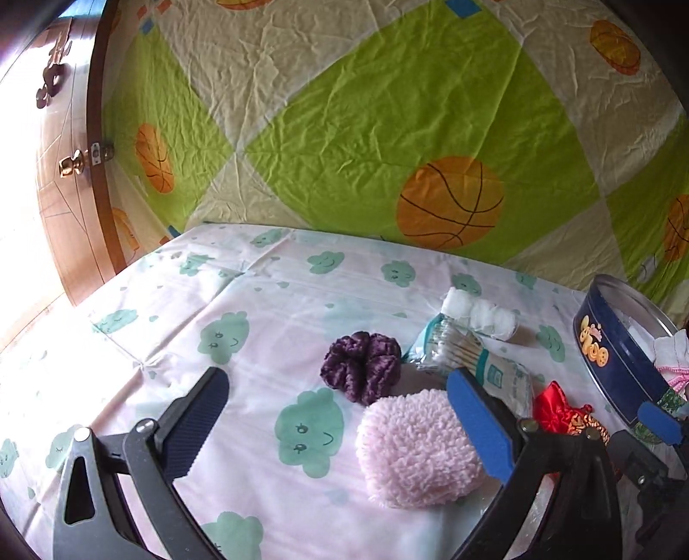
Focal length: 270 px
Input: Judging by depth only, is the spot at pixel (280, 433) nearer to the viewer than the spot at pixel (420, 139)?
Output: yes
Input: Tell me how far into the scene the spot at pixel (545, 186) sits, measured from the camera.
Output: roughly 25.2 cm
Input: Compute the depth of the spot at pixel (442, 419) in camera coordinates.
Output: roughly 13.1 cm
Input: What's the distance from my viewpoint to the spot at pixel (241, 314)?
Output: roughly 25.0 cm
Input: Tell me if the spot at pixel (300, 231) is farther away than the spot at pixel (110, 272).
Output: no
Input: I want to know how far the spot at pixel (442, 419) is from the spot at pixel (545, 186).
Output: roughly 33.6 cm
